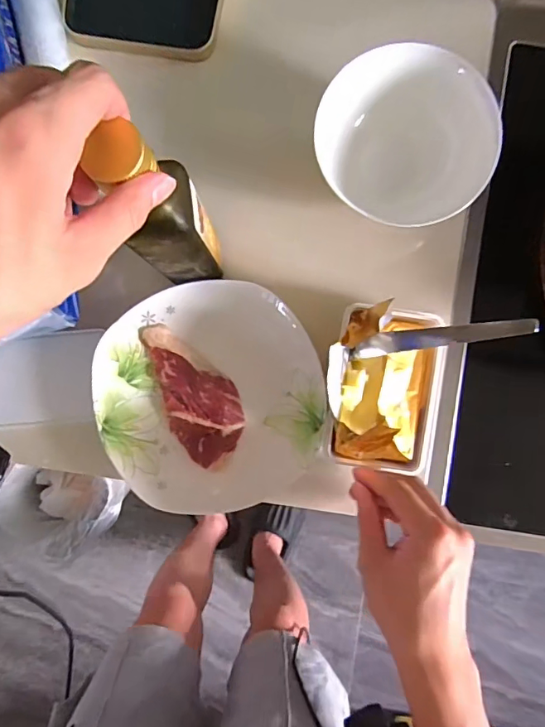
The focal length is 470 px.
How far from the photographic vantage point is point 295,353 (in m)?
0.410

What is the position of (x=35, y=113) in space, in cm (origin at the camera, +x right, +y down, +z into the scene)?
(-8.2, -8.6, 16.4)

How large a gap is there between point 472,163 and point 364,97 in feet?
0.325

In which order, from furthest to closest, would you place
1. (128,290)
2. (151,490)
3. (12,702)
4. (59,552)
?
(12,702), (59,552), (128,290), (151,490)

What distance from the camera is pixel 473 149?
1.204 feet

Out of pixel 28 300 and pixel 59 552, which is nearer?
pixel 28 300

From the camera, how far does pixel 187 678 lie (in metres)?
0.624

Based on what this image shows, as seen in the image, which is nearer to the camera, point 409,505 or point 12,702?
point 409,505

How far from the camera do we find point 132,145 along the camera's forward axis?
224 mm

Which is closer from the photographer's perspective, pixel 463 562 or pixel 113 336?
pixel 463 562

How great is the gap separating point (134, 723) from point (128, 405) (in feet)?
1.260

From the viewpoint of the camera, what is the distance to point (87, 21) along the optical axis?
0.434 metres

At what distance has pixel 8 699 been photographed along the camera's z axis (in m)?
1.326

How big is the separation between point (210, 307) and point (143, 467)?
15.1 cm

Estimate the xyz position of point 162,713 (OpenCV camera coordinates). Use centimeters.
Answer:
(-12.6, 40.0, 54.1)

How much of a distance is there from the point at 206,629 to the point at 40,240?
139.3 centimetres

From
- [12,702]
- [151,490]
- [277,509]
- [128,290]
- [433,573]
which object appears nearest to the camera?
[433,573]

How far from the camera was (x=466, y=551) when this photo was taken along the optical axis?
32.5 centimetres

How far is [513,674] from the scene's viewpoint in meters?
1.269

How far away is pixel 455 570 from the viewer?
0.316 metres

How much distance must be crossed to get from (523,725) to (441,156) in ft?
5.073

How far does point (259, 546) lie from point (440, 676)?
912 millimetres

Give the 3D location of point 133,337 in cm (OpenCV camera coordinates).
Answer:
(-12.1, -2.3, 41.3)
